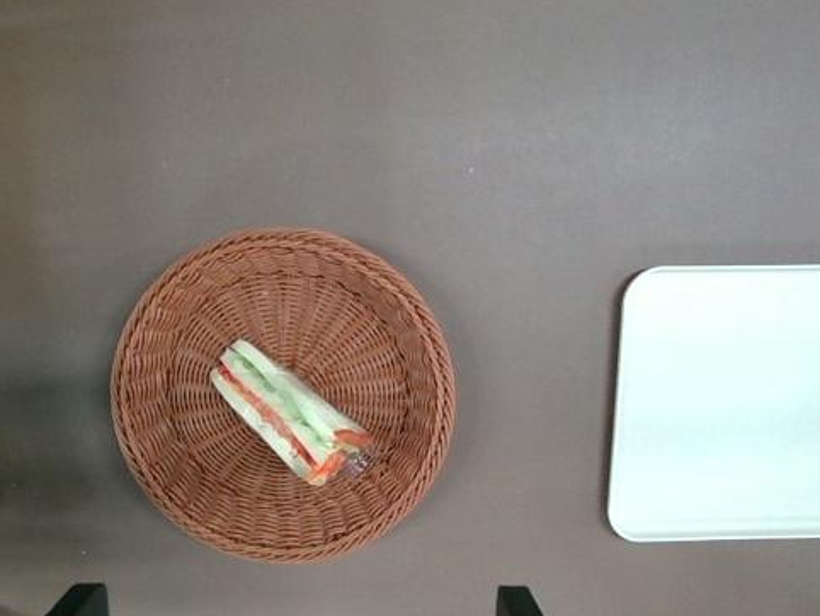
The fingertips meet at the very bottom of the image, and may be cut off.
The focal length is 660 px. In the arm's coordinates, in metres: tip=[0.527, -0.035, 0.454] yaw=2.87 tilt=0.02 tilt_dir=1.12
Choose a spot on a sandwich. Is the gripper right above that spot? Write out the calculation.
Sandwich: at (290, 412)
Where the gripper would land: (341, 353)
Error right in the image ≈ -0.040 m
Error up in the image ≈ -0.035 m
Image right, in the arm's axes = (cos(yaw), sin(yaw)) = (cos(2.87), sin(2.87)) = (-0.963, 0.268)
Image up, in the arm's axes = (-sin(yaw), cos(yaw)) = (-0.268, -0.963)
Move = error right × image right + error up × image up = -0.040 × (-0.963, 0.268) + (-0.035) × (-0.268, -0.963) = (0.048, 0.023) m
Target = tip + move = (0.527, -0.035) + (0.048, 0.023) = (0.575, -0.012) m
Distance to move = √(0.048² + 0.023²) = 0.053 m
Lined up (within 0.02 m)? 0.053 ≥ 0.02, so no
